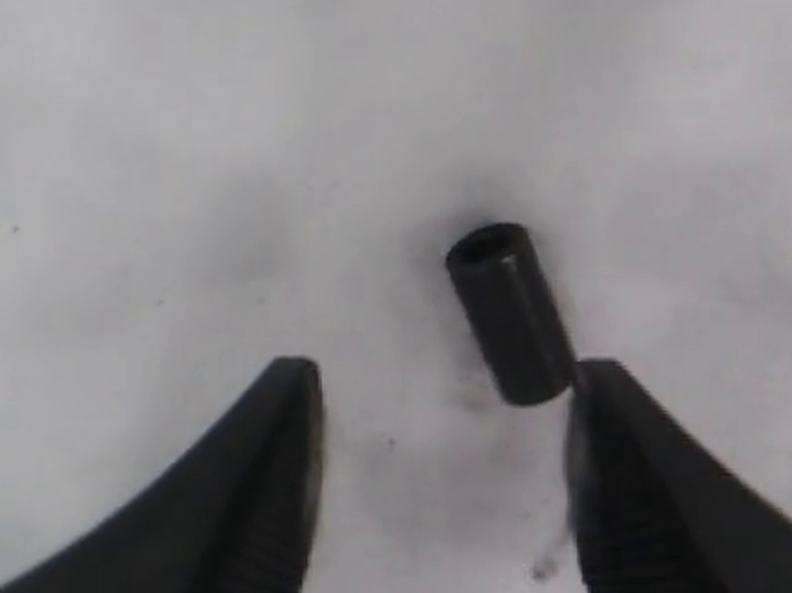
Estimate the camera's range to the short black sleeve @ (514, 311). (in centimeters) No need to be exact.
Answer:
Approximately 16cm.
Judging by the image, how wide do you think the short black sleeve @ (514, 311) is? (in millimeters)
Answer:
Approximately 17mm.
